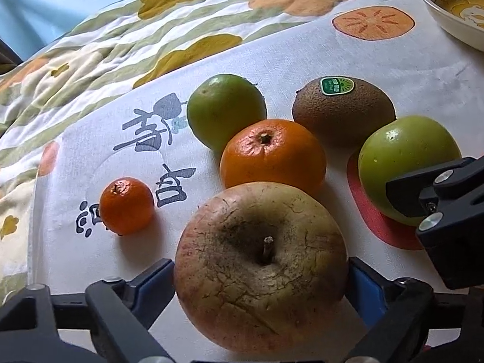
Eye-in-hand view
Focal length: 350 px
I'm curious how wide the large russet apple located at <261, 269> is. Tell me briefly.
Best guess: 63mm.
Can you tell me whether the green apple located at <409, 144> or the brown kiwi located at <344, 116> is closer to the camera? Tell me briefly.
The green apple, it seems.
